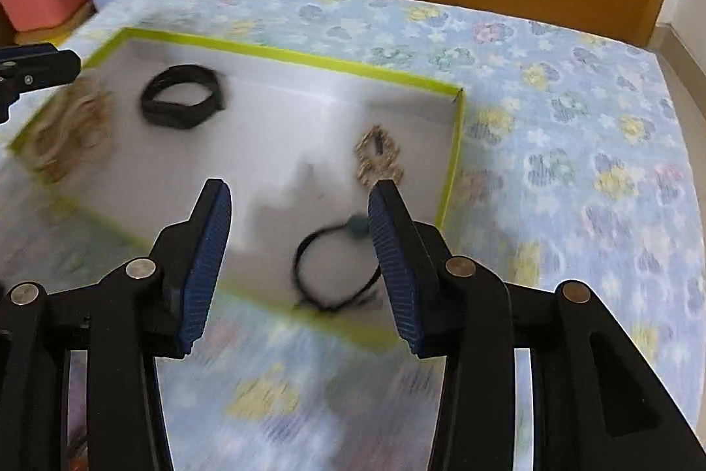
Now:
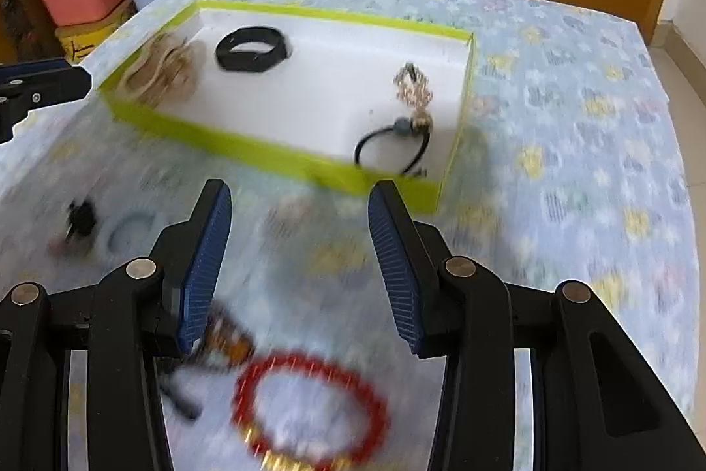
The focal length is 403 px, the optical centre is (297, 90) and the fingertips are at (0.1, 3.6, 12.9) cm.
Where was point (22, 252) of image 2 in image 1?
out of view
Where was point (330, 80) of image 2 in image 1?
[276, 142]
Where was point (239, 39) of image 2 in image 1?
[169, 83]
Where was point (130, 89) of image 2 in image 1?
[39, 151]
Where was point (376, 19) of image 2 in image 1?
[336, 61]
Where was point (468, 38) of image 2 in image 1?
[456, 93]
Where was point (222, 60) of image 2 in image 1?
[147, 112]
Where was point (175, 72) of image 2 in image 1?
[88, 129]
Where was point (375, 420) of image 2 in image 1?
out of view
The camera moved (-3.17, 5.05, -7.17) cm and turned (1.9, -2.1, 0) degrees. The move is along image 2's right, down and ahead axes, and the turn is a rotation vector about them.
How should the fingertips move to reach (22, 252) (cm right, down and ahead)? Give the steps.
In image 1: out of view, so can't triangulate
Depth ≈ 22.9 cm
Right of the camera ≈ -20.4 cm
Down from the camera ≈ 12.0 cm
Offset = (right, down, depth) − fingertips = (-20.4, 12.0, 22.9) − (0.1, 3.6, 12.9) = (-20.5, 8.4, 10.0) cm
Between the fingers? no
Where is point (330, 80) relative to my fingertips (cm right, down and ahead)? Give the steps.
In image 1: (276, 142)
Lens distortion: small
Without the rotation = (276, 142) rotated by (-1.9, 2.1, 0) degrees = (291, 156)
Disparity in y = 156 − 80 = 76 px
Pixels from centre = 156 − 90 = 66 px
Depth = (focal length × move down − pixels from centre × move ahead) ÷ disparity = (403 × 5.05 − 66 × (-7.17)) ÷ 76 = (2035.15 − (-473.22)) ÷ 76 = 2508.37 ÷ 76 = 33.0 cm
Right of the camera = (x − centre x) × depth ÷ focal length = (330 − 297) × 33.0 ÷ 403 = 2.7 cm
Down from the camera = (y − centre y) × depth ÷ focal length = (80 − 90) × 33.0 ÷ 403 = -0.8 cm
Offset = (right, down, depth) − fingertips = (2.7, -0.8, 33.0) − (0.1, 3.6, 12.9) = (2.6, -4.4, 20.1) cm
Between the fingers? no
